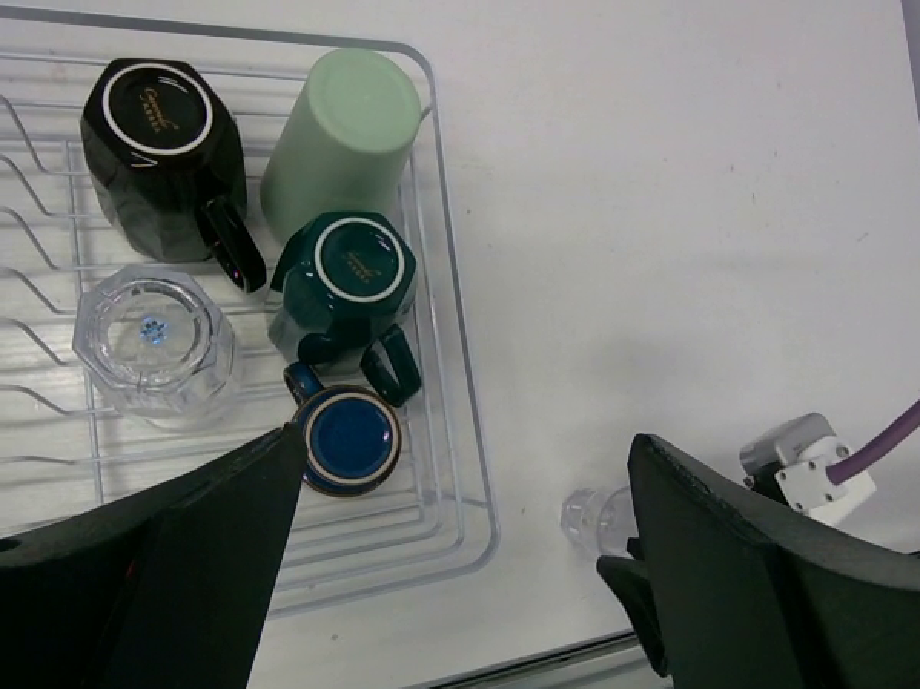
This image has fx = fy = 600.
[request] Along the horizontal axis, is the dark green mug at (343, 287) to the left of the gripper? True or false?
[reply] true
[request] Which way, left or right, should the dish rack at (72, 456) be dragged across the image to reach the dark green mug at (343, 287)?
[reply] right
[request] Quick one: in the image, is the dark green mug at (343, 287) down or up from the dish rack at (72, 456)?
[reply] up
